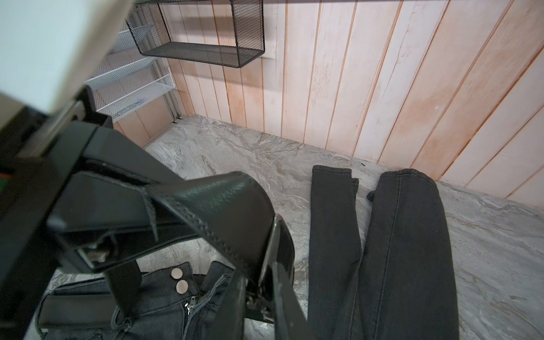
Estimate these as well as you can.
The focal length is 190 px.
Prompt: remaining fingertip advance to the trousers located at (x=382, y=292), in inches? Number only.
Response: 5.2

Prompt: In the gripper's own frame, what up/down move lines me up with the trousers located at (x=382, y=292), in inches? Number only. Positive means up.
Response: -8.6

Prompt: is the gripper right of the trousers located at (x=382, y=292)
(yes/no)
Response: no

